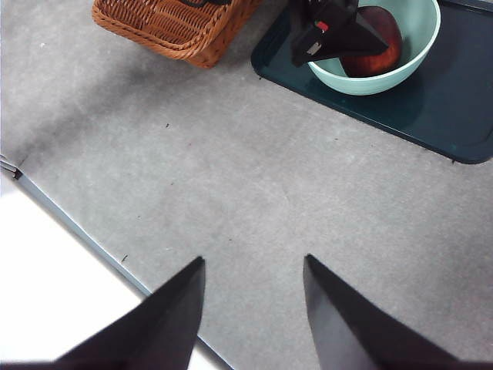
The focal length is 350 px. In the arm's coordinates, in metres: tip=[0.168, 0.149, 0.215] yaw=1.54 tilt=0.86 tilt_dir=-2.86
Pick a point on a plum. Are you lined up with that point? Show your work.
Plum: at (391, 55)
Going straight down, the gripper lands at: (329, 314)
Gap right in the image ≈ 0.078 m
Gap up in the image ≈ 0.208 m
Image right, in the arm's axes = (cos(yaw), sin(yaw)) = (cos(1.54), sin(1.54)) = (0.031, 1.000)
Image up, in the arm's axes = (-sin(yaw), cos(yaw)) = (-1.000, 0.031)
Move = gap right * image right + gap up * image up = 0.078 * (0.031, 1.000) + 0.208 * (-1.000, 0.031) = (-0.206, 0.084) m
Goal = tip + move = (0.168, 0.149) + (-0.206, 0.084) = (-0.038, 0.233) m
Length of the move = sqrt((-0.206)^2 + 0.084^2) = 0.222 m
Lined up (within 0.02 m)? 0.222 >= 0.02, so no
